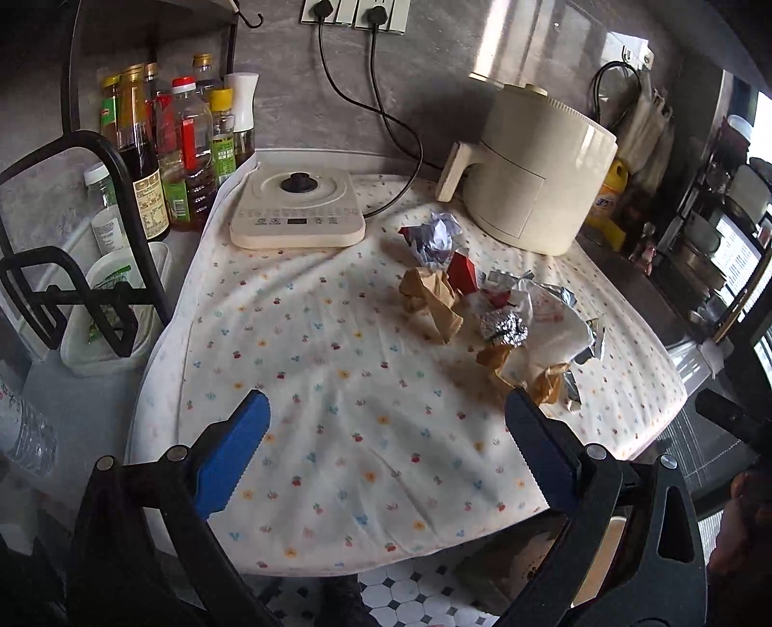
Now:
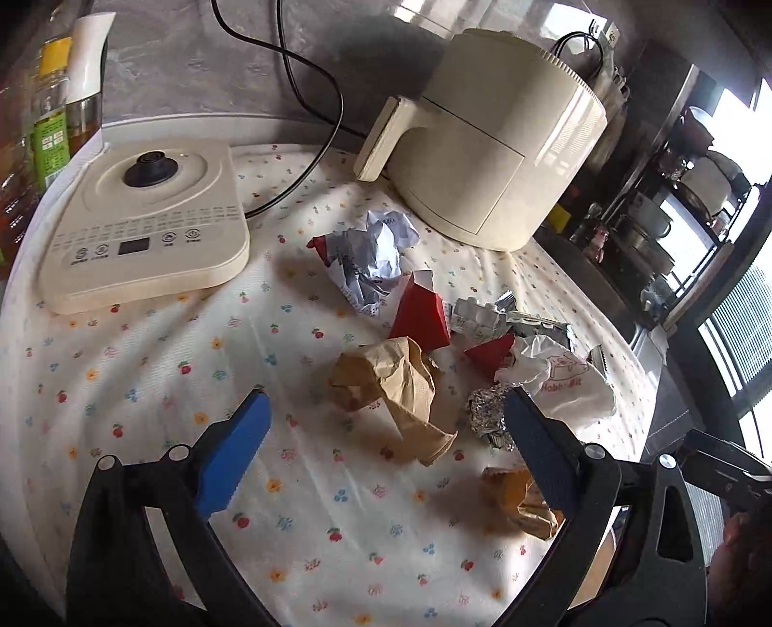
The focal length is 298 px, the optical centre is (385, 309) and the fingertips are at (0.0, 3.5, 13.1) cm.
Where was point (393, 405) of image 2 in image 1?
[428, 294]
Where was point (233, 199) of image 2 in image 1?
[355, 205]
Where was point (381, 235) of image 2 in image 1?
[438, 225]
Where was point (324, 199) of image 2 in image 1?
[413, 211]
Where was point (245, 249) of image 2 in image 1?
[363, 230]
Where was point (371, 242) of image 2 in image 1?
[431, 229]
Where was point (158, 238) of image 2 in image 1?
[312, 219]
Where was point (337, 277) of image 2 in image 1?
[414, 250]
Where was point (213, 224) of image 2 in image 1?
[344, 216]
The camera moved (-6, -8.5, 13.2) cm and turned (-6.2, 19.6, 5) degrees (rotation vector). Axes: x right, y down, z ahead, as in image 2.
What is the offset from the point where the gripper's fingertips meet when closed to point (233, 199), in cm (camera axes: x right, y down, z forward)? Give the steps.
Match in image 1: (355, 205)
Lens distortion: too large to triangulate
Depth by eye ~ 20.3 cm
Right of the camera ~ -12.1 cm
Down from the camera ~ -8.7 cm
From the fingertips = (right, down, depth) - fingertips = (-12.1, -8.7, 20.3) - (0.0, 3.5, 13.1) = (-12.1, -12.2, 7.2) cm
Between the fingers? no
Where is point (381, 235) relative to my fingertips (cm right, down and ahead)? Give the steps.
Match in image 1: (438, 225)
Lens distortion: small
Corrected for the turn = (438, 225) rotated by (6.2, -19.6, -5) degrees = (326, 188)
Disparity in x = 326 - 381 = -55 px
Pixels from centre = 326 - 385 = -59 px
Depth = (focal length * move right - pixels from centre * move ahead) / disparity = (298 * (-6) - (-59) * 13.2) / (-55) = (-1788 - (-778.8)) / (-55) = -1009.2 / (-55) = 18.3 cm
Right of the camera = (x - centre x) * depth / focal length = (381 - 385) * 18.3 / 298 = -0.2 cm
Down from the camera = (y - centre y) * depth / focal length = (235 - 309) * 18.3 / 298 = -4.5 cm
From the fingertips = (right, down, depth) - fingertips = (-0.2, -4.5, 18.3) - (0.0, 3.5, 13.1) = (-0.2, -8.0, 5.2) cm
Between the fingers? no
